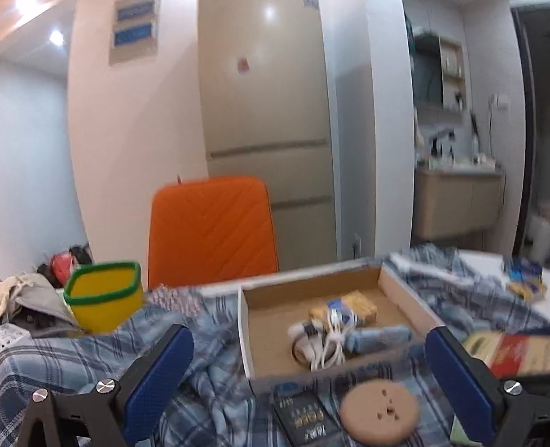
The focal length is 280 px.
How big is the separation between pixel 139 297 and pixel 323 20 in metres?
1.817

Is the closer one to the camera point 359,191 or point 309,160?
point 309,160

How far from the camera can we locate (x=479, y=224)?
1.495 meters

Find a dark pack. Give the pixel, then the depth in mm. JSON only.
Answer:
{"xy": [305, 422], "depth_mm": 205}

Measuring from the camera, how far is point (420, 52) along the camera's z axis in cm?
148.3

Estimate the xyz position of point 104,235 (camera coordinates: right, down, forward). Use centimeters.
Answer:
(-110.9, 5.0, 153.9)

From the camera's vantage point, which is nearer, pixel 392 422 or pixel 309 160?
pixel 392 422

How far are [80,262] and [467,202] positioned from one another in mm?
3246

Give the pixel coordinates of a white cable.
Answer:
[330,342]

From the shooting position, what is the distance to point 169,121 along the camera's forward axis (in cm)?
144.0

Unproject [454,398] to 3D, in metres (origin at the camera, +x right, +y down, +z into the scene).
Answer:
(0.060, 0.059, 0.065)

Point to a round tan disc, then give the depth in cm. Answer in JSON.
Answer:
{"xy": [380, 413], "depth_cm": 19.9}

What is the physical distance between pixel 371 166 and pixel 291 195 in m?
0.474

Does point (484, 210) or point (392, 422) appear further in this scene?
point (484, 210)

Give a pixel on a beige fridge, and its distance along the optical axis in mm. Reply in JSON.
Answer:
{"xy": [266, 127], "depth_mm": 1060}

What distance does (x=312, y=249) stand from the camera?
124.1 centimetres

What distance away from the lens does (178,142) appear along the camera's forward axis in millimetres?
1486

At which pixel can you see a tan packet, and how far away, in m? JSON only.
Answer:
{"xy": [352, 306], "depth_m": 0.374}

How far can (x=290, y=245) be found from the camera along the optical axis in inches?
47.80

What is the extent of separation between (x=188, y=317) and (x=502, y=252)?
2.228m

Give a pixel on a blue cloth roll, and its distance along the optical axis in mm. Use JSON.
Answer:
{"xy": [380, 336], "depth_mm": 289}

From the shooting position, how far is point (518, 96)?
4.000 feet

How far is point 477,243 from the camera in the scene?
1852mm
